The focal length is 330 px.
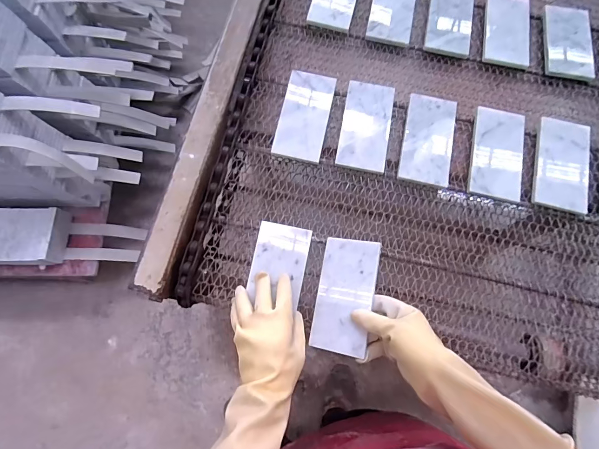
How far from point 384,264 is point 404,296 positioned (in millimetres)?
54

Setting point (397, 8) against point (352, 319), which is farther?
point (397, 8)

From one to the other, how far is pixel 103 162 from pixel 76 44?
407 millimetres

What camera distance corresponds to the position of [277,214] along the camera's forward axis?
0.520 m

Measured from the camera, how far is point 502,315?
489 mm

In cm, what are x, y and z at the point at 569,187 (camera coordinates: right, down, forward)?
(42.8, -5.9, 52.9)

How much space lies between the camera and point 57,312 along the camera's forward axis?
3.810 ft

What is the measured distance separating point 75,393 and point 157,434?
304 mm

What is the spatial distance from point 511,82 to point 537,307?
1.327ft

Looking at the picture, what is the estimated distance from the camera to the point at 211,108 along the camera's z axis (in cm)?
56.0

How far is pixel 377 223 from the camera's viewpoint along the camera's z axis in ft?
1.689

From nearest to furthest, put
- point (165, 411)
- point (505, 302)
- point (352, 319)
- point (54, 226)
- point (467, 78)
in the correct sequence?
point (352, 319) < point (505, 302) < point (467, 78) < point (54, 226) < point (165, 411)

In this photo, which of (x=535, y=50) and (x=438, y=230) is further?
(x=535, y=50)

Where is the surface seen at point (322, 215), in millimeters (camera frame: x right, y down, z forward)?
(36, -13, 519)

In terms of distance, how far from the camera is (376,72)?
596mm

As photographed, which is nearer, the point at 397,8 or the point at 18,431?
the point at 397,8

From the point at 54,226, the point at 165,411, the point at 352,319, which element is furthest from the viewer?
the point at 165,411

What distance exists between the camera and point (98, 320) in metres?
1.171

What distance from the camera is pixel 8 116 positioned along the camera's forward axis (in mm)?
828

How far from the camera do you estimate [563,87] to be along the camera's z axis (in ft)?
2.014

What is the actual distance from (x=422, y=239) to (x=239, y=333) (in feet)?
0.995

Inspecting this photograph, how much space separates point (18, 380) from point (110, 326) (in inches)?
12.02

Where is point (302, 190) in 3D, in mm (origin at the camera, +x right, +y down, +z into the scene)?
(4, -55, 533)
